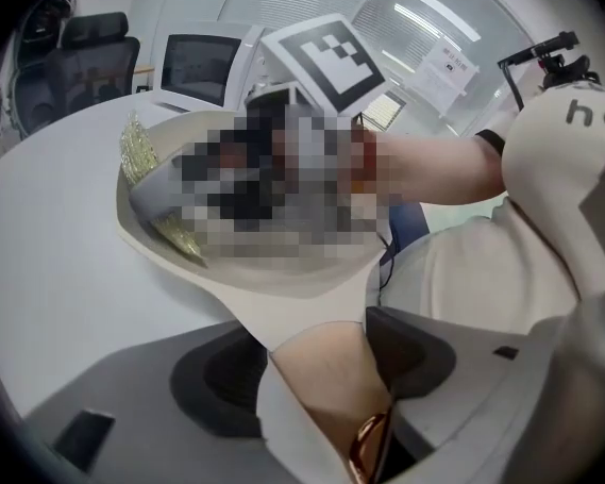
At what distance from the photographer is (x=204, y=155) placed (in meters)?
0.073

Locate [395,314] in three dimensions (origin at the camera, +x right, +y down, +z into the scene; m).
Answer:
(0.047, 0.038, 0.071)

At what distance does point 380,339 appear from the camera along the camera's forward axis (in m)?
0.070

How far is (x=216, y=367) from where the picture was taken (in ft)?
0.153

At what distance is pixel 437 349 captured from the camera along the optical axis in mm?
40

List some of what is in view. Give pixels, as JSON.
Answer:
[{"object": "red wristband", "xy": [363, 165]}]

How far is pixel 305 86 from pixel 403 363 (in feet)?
0.431

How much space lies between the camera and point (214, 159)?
75 millimetres

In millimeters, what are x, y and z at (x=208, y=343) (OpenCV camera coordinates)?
(-36, 38, 51)

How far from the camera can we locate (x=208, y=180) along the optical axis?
80mm

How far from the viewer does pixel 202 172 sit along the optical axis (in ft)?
0.255

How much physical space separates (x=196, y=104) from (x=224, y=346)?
1.765 feet

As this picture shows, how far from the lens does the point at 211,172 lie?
78mm
